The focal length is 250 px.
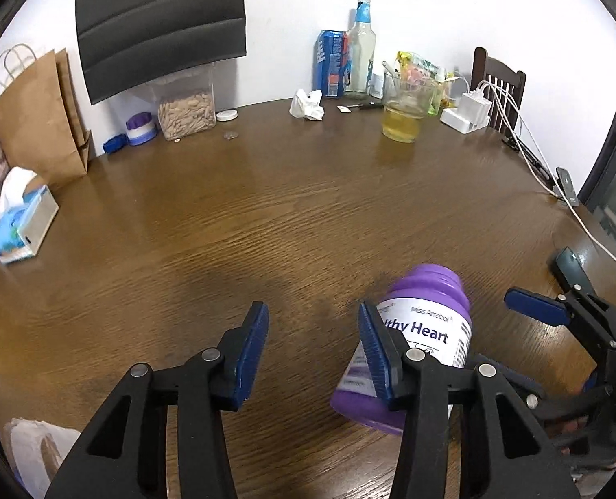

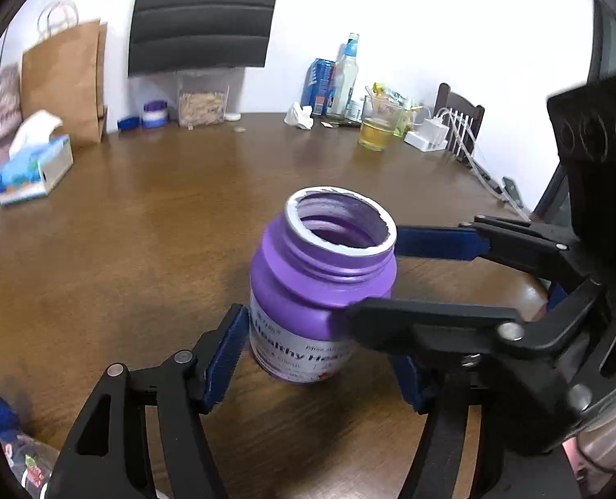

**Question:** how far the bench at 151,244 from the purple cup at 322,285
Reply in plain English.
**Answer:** The distance of the bench at 151,244 from the purple cup at 322,285 is about 17.6 cm.

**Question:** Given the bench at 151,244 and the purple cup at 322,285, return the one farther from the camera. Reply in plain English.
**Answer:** Between the bench at 151,244 and the purple cup at 322,285, the object deeper in the scene is the bench.

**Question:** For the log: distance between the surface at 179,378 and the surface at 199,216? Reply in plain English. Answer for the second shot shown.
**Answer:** Measured in 3D, the distance from the surface at 179,378 to the surface at 199,216 is 18.9 cm.

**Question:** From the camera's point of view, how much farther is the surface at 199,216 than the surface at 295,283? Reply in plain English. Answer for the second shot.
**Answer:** The difference in camera distance, the surface at 199,216 minus the surface at 295,283, is 14.2 cm.

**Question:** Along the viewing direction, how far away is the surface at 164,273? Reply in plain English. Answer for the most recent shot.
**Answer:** The surface at 164,273 has a depth from the camera of 17.0 cm.

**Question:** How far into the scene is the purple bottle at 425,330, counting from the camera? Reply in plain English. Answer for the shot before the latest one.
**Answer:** From the look of it, the purple bottle at 425,330 is 10.1 cm from the camera.

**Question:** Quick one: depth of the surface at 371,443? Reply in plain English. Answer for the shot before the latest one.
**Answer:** From where the picture was taken, the surface at 371,443 is about 11.8 cm away.

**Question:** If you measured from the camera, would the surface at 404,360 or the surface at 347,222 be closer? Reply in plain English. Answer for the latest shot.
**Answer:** Measured from the camera, the closer of the surface at 404,360 and the surface at 347,222 is the surface at 404,360.

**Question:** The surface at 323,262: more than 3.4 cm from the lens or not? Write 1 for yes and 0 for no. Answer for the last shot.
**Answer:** 1

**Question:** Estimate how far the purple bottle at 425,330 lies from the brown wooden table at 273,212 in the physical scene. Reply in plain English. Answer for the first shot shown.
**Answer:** Straight-line distance, the brown wooden table at 273,212 to the purple bottle at 425,330: 18.1 cm.

